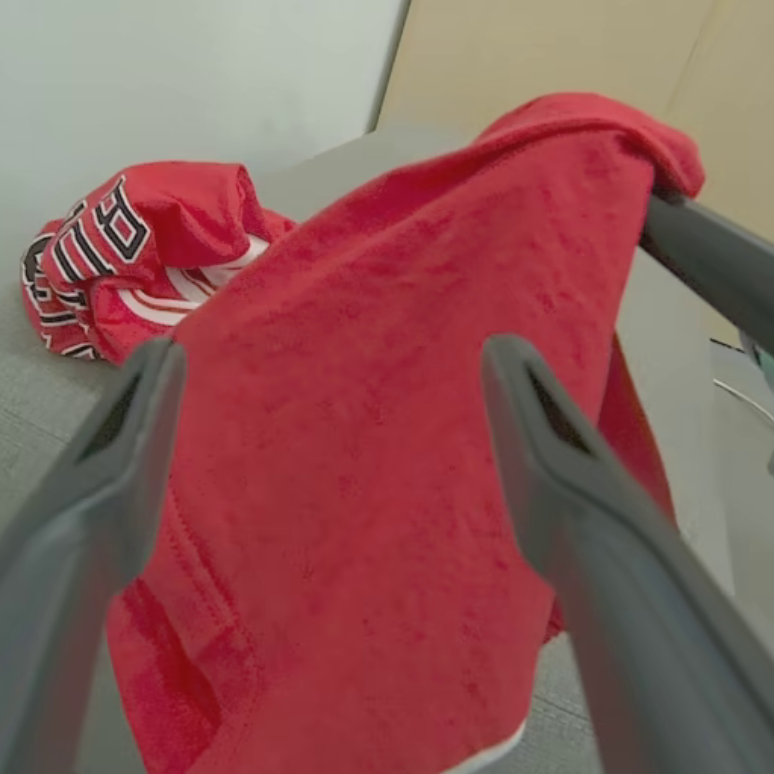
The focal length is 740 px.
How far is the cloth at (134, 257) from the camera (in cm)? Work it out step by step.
Real span ~ 16.5 cm
Endpoints: (37, 329), (247, 175)
Span in the image = sqrt((247 - 37)**2 + (329 - 175)**2) = 260 px
Depth = focal length * real span / span in the image = 740 * 16.5 / 260 = 47.0 cm
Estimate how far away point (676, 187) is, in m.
0.185
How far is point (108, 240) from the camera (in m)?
0.434
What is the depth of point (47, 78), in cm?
77.7
